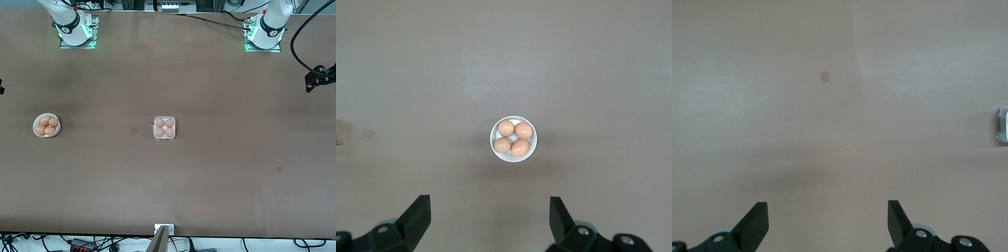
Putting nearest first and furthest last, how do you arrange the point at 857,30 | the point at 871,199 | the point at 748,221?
1. the point at 748,221
2. the point at 857,30
3. the point at 871,199

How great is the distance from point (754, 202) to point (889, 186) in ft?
1.34

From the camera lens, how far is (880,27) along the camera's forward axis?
54.7cm

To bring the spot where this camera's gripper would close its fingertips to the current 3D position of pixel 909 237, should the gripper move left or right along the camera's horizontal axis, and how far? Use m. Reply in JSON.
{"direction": "right", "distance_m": 0.046}

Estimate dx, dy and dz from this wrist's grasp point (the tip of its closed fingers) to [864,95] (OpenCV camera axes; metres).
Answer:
(0.074, -0.154, 0.405)

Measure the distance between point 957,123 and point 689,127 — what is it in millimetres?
779

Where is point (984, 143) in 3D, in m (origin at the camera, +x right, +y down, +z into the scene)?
(0.404, 0.043, 0.570)

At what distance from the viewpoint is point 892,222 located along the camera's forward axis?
0.475 ft

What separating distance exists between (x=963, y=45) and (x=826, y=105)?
0.41 m

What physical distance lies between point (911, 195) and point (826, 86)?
404 mm

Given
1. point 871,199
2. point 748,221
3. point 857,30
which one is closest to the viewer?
point 748,221

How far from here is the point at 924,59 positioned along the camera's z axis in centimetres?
55.2

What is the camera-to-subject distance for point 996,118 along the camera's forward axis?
56.1 cm

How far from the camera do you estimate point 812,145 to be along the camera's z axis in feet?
1.94

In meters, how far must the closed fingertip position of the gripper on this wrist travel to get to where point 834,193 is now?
0.46

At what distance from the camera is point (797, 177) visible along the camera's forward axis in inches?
23.74

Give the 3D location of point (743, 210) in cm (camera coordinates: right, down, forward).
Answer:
(-30.3, 25.2, 62.1)

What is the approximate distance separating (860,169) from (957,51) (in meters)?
0.42

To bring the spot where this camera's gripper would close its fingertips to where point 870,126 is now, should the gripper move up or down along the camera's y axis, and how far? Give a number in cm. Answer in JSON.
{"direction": "up", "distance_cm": 6.6}

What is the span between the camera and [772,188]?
610 mm

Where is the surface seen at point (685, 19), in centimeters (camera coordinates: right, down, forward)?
(-43.8, -30.5, 56.6)

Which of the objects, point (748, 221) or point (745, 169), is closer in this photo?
point (748, 221)

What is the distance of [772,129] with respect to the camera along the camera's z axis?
59.1 cm

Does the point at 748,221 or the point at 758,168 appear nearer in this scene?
the point at 748,221

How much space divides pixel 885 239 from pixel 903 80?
0.47m

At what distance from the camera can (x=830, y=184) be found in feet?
1.97
